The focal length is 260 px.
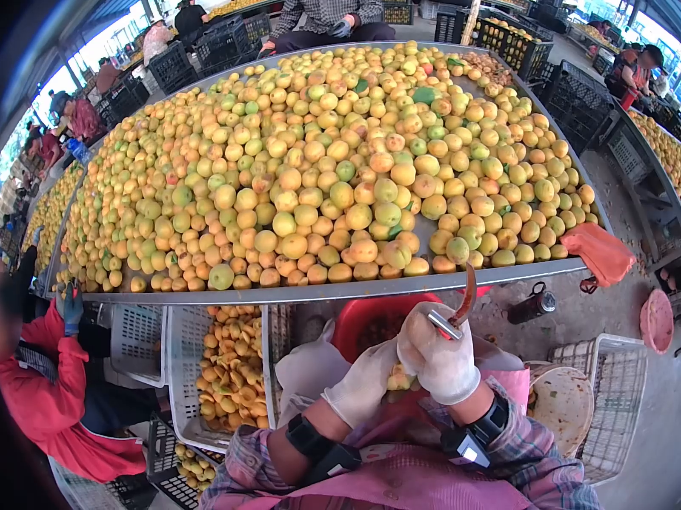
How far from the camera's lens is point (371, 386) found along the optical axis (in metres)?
0.264

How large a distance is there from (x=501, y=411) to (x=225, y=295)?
0.483 meters

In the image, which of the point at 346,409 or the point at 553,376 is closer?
the point at 346,409

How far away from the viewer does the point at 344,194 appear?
1.567 ft

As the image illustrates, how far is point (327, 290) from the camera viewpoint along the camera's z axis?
1.422 feet

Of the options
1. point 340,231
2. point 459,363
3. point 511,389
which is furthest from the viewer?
point 340,231

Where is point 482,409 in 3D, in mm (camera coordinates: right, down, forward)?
(143, 165, 209)

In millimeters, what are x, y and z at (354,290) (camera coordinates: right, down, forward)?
(23, 59, 431)

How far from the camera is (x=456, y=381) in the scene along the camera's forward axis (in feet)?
0.671

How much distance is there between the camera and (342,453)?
22.8 centimetres

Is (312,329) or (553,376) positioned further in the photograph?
(312,329)

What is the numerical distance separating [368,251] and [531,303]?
0.563 meters

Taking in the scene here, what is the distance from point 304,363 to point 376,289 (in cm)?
17.0

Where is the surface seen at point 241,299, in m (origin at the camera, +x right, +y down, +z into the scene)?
(-0.185, 0.081, 0.457)

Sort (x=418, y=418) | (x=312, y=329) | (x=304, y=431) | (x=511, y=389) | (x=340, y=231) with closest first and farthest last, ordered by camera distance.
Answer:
1. (x=304, y=431)
2. (x=511, y=389)
3. (x=418, y=418)
4. (x=340, y=231)
5. (x=312, y=329)

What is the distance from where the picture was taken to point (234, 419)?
61.1 cm

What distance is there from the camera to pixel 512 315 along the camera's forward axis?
0.728m

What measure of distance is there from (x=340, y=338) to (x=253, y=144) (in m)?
0.524

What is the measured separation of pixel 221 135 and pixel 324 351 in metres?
0.571

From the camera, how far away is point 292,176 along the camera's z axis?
0.516 metres

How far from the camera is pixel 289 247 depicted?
471 mm

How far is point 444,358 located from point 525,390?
27.3 centimetres
